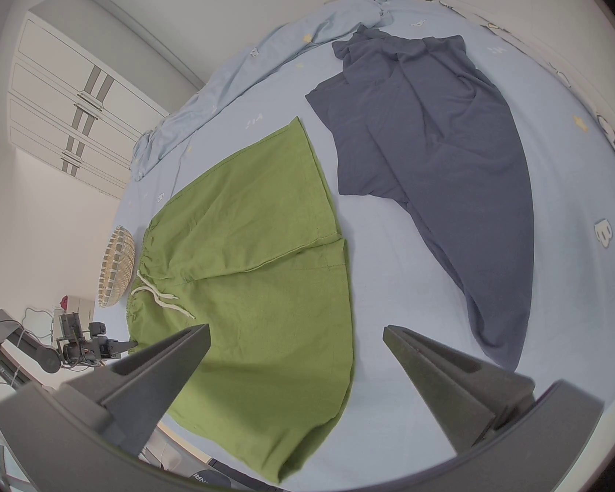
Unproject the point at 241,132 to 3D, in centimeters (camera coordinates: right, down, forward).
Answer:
(-15.6, -26.9, 39.1)

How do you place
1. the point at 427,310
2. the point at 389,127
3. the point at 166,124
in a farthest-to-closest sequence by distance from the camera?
the point at 166,124 > the point at 389,127 > the point at 427,310

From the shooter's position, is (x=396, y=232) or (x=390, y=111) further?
(x=390, y=111)

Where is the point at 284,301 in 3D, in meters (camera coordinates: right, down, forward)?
(-0.026, 0.065, 0.214)

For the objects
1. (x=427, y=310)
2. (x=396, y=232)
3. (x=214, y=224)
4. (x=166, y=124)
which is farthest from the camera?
(x=166, y=124)

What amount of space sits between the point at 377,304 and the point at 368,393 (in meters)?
0.09

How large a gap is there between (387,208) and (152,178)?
91.4 cm

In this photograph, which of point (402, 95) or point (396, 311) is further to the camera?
point (402, 95)

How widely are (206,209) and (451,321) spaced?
0.40 meters

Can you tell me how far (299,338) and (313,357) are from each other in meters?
0.03

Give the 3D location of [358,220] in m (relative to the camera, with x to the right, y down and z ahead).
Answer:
(0.058, -0.029, 0.212)

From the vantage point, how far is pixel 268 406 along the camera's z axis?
175mm

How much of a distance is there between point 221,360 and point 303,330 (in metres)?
0.13

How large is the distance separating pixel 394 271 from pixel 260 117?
427 mm

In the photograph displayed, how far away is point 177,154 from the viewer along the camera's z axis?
0.57 m

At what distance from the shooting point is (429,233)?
166 millimetres

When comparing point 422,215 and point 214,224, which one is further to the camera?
point 214,224

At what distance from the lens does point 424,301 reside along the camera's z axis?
160 mm

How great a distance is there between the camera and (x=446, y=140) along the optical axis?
0.18m

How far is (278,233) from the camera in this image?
23.7 centimetres

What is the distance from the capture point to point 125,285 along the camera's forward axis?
0.41m

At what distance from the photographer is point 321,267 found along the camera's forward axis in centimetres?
20.5

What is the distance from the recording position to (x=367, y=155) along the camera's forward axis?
8.72 inches
